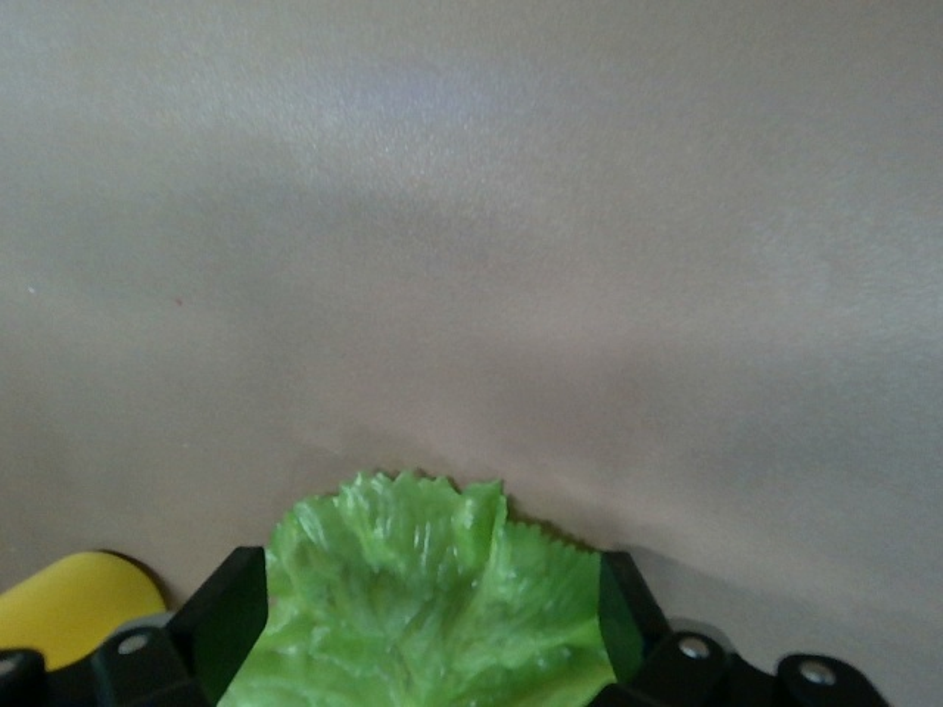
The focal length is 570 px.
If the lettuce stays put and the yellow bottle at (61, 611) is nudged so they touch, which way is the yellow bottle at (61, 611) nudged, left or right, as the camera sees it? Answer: right
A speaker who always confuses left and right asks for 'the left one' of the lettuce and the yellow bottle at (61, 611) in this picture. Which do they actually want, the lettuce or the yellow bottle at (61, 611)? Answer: the lettuce
